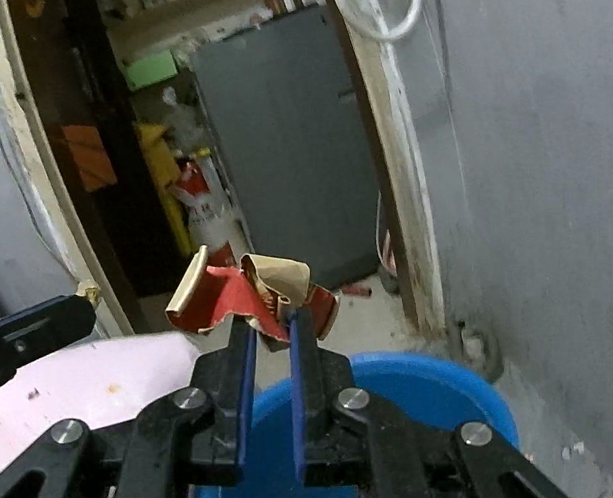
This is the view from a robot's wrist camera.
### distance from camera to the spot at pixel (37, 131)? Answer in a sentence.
Relative to the camera, the spot at pixel (37, 131) sits at a depth of 640 mm.

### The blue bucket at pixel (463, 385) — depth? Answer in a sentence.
The distance from the camera to the blue bucket at pixel (463, 385) comes out to 336 mm.

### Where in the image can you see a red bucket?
I can't find the red bucket in this picture.

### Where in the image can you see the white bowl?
The camera can't see the white bowl from here.

